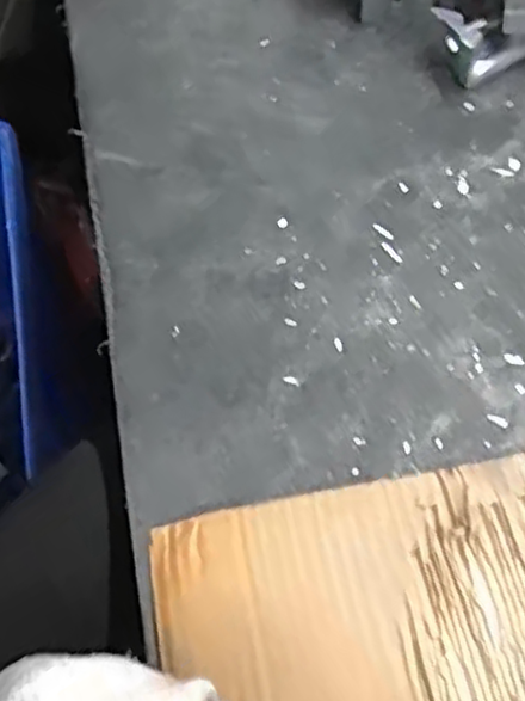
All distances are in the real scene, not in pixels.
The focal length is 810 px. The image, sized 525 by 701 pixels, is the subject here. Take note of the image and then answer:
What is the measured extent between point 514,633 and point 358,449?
0.318ft

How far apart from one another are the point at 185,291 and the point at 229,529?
0.132 m

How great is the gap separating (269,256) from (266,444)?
10.8 centimetres

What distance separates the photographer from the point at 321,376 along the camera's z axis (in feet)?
1.289

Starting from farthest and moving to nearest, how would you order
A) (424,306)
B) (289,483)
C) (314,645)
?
(424,306)
(289,483)
(314,645)

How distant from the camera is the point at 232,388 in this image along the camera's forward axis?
15.43 inches

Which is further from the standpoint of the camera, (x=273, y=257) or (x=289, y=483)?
(x=273, y=257)

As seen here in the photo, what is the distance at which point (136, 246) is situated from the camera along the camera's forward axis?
435mm

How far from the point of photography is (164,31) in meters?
0.532

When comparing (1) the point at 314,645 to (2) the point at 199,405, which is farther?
(2) the point at 199,405

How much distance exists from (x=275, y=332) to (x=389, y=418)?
0.233 feet

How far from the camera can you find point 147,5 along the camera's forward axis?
54.7 centimetres

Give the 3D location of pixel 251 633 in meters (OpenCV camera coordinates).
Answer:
(-0.005, 0.112, 0.326)

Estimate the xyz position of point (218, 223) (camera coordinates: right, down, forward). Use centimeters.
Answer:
(-2.4, -7.0, 44.3)

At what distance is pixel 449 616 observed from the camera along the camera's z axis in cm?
33.0

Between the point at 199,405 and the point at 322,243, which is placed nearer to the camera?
the point at 199,405

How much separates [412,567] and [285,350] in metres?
0.119

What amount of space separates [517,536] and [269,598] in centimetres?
10.7

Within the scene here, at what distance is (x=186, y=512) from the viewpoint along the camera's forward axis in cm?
35.9

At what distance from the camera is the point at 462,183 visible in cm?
45.2

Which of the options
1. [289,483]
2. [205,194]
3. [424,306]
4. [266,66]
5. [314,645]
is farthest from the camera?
[266,66]

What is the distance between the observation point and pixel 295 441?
1.235ft

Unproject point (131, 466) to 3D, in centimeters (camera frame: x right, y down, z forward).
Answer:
(-6.0, 5.3, 37.0)
